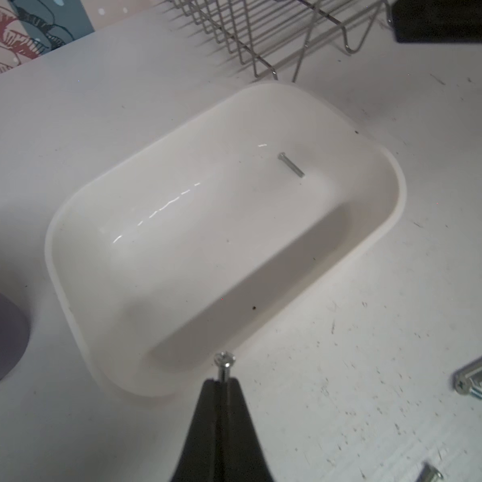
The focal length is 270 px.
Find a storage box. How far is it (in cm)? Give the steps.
Position in the image: (395, 196)
Opposite edges: (73, 335), (348, 122)
Size in the image = sqrt((348 - 73)^2 + (335 - 122)^2) = 348 px
True size ≈ 24.3 cm
Depth = focal length * true size / size in the image = 270 * 24.3 / 348 = 18.9 cm
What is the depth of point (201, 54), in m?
0.373
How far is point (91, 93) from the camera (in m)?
0.357
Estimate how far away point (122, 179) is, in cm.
22.6
